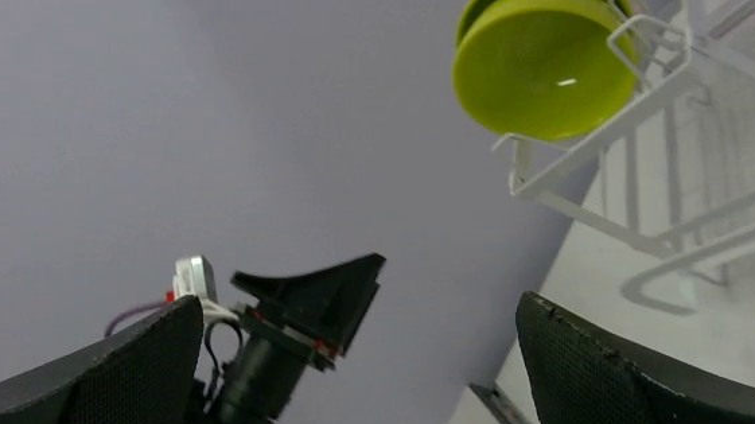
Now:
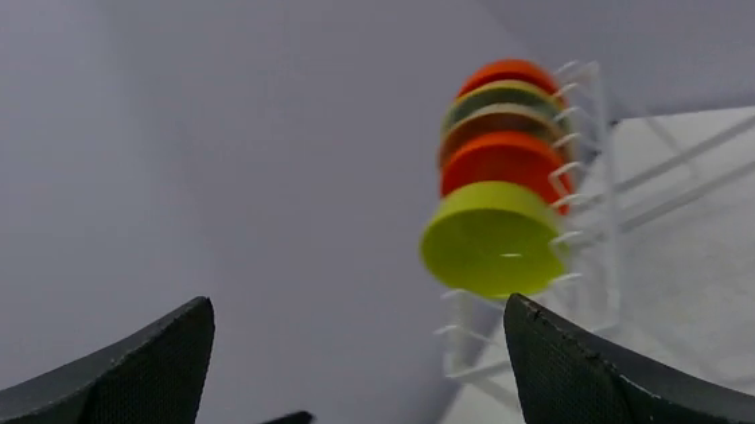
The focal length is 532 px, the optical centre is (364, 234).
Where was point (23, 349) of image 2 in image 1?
[109, 262]
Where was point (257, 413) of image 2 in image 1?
hidden
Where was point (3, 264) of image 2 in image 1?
[78, 186]
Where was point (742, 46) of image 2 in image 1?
out of view
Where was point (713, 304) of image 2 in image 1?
out of view
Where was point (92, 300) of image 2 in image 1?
[161, 211]
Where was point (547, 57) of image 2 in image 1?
out of view
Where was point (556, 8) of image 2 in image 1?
out of view
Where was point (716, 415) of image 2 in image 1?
on the gripper
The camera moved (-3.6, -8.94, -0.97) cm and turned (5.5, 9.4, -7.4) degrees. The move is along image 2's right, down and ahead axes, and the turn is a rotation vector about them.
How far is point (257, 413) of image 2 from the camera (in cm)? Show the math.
Match in image 1: hidden, so can't triangulate
Estimated depth ≈ 72.4 cm
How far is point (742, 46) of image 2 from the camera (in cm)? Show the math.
Match in image 1: out of view, so can't triangulate
Estimated depth ≈ 60.8 cm
